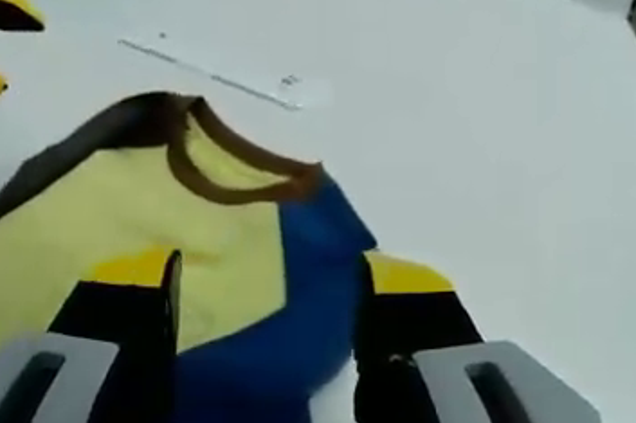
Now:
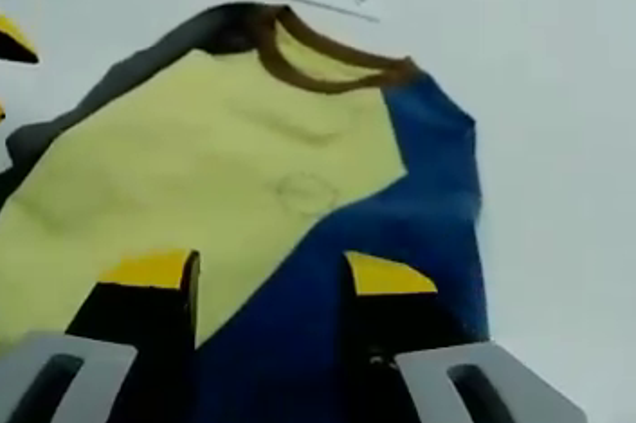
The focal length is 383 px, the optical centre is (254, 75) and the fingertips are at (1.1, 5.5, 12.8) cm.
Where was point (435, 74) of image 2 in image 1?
[347, 181]
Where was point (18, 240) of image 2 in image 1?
out of view
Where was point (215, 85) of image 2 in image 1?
[115, 190]
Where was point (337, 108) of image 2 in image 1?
[231, 223]
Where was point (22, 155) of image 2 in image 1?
out of view
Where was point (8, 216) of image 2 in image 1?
out of view
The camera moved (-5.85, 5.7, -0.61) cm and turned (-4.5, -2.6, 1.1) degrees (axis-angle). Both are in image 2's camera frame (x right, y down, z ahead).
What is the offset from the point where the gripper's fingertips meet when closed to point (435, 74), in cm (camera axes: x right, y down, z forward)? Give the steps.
In image 1: (347, 181)
Lens distortion: too large to triangulate
Depth by eye ≈ 27.8 cm
Right of the camera ≈ 14.2 cm
Down from the camera ≈ 0.0 cm
From the fingertips = (right, down, depth) − fingertips = (14.2, 0.0, 27.8) − (1.1, 5.5, 12.8) = (13.1, -5.5, 15.0) cm
Would the fingertips close on that exact spot? no
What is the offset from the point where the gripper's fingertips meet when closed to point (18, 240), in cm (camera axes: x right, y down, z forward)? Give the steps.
In image 1: out of view, so can't triangulate
Depth by eye ≈ 13.9 cm
Right of the camera ≈ -10.8 cm
Down from the camera ≈ 7.6 cm
From the fingertips = (right, down, depth) − fingertips = (-10.8, 7.6, 13.9) − (1.1, 5.5, 12.8) = (-11.9, 2.1, 1.1) cm
Would the fingertips close on that exact spot? no
